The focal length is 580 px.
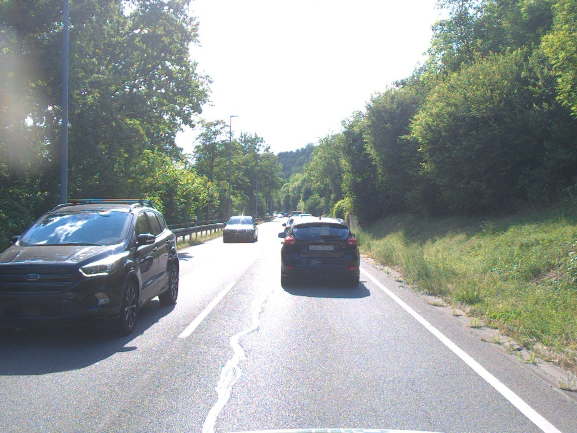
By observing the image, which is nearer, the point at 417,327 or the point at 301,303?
the point at 417,327

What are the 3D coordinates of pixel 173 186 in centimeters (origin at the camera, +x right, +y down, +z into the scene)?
(-829, -206, 4242)

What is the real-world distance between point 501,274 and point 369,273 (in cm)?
419

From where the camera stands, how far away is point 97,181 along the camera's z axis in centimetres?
2803

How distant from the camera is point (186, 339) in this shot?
286 inches

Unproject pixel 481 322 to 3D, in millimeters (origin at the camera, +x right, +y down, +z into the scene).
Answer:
(2825, 1483, 8427)

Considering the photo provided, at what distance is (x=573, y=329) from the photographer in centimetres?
734

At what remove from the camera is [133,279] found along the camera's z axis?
29.8ft

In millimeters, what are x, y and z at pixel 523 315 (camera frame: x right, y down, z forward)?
(3259, 1312, 7968)

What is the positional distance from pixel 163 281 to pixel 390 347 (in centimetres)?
431

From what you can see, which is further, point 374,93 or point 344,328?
point 374,93

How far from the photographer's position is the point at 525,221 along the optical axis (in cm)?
1674

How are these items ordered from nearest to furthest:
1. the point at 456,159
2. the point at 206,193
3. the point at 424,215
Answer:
the point at 456,159 < the point at 424,215 < the point at 206,193

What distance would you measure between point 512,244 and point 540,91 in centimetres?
604

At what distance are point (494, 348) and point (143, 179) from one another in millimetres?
37952

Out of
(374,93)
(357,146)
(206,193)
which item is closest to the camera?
(374,93)

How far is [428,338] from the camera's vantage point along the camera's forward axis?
7280mm

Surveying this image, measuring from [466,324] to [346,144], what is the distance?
3185cm

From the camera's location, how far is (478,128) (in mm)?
20542

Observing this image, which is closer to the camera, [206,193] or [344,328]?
[344,328]

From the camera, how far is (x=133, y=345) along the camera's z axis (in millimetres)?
7001

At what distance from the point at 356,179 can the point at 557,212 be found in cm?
2539

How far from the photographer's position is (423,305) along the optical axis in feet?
32.3
